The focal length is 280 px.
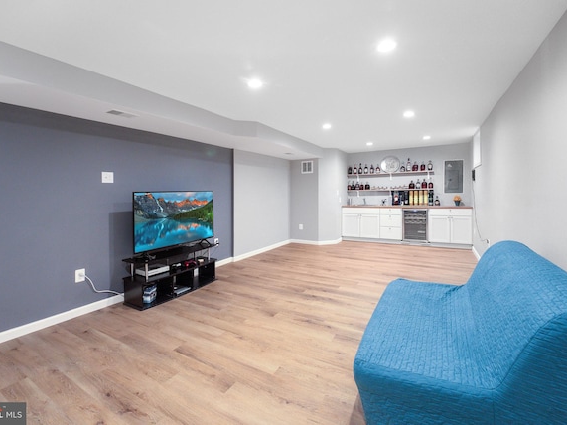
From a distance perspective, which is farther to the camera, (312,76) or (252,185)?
(252,185)

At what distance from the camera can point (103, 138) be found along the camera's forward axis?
310 cm

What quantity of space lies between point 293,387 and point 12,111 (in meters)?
3.26

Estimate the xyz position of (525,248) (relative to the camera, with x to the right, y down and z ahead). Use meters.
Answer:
(1.62, 0.24, 1.93)

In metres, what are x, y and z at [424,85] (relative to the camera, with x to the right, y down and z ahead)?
(1.41, -1.27, 2.87)

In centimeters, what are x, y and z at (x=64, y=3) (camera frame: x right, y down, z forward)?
(-122, -116, 152)

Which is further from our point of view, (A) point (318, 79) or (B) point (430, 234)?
(B) point (430, 234)

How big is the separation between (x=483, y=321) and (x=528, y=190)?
57.6 inches

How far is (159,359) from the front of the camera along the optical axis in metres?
2.13

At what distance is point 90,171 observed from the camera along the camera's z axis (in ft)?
9.79

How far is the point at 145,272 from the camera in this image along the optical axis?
10.2 ft

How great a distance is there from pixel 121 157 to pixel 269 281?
8.18ft

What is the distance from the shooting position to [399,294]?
2.21 m

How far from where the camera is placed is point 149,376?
1.94 meters

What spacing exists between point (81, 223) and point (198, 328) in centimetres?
167

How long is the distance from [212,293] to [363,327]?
1.88m

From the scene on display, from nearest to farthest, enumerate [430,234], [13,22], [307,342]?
[13,22]
[307,342]
[430,234]

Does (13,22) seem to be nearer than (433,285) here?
Yes

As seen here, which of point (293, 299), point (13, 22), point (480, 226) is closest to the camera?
point (13, 22)

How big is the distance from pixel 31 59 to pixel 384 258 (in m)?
5.38

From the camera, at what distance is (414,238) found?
261 inches

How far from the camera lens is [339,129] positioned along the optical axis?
185 inches

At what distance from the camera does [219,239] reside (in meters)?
4.81
